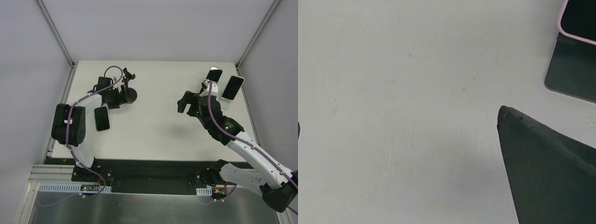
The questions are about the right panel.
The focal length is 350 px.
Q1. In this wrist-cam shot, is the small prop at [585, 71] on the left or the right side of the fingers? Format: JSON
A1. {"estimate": "right"}

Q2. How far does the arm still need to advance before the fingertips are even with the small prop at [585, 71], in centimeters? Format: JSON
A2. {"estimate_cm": 14.0}

